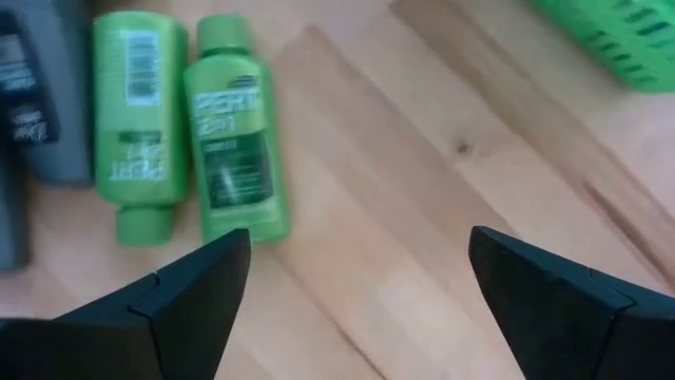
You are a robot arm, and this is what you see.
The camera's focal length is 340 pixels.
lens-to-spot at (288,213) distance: 165 mm.
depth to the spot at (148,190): 142 mm.
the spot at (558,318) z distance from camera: 76 mm.
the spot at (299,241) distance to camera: 165 mm.
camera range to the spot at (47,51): 132 mm.
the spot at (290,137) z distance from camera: 164 mm.
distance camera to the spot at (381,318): 165 mm.
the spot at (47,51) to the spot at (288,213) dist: 115 mm.
